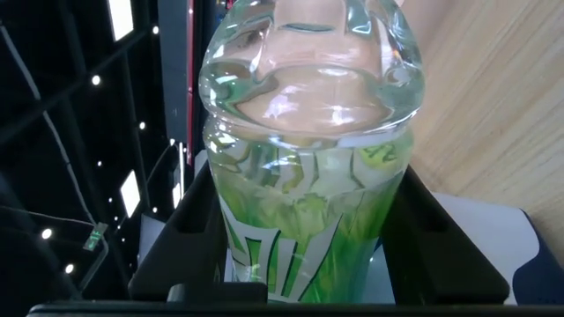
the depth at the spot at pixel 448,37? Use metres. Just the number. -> 0.271
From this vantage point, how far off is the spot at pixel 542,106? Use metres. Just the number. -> 0.165
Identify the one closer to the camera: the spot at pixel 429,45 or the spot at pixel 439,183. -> spot at pixel 439,183
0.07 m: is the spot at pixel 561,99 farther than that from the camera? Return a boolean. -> true
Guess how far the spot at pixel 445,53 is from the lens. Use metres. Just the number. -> 0.272
